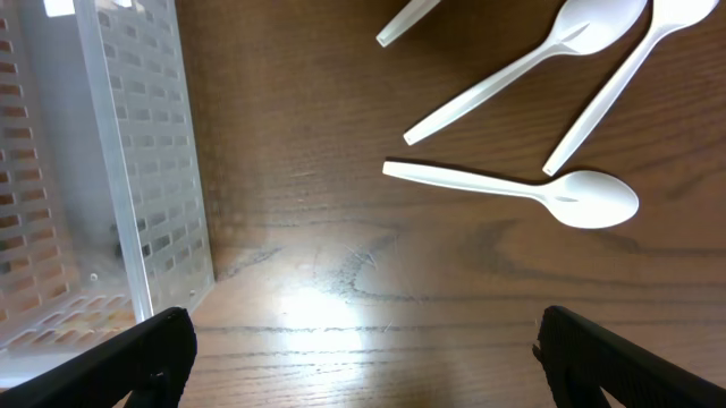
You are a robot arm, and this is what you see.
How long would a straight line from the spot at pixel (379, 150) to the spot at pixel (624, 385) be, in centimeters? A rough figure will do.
19 centimeters.

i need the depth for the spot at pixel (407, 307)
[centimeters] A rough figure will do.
26 centimeters.

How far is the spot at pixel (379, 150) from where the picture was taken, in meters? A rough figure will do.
0.24 meters.

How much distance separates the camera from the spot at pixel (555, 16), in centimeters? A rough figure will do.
22 centimeters.

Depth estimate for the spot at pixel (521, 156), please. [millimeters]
237 millimeters.

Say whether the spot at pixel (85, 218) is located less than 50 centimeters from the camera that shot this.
Yes.

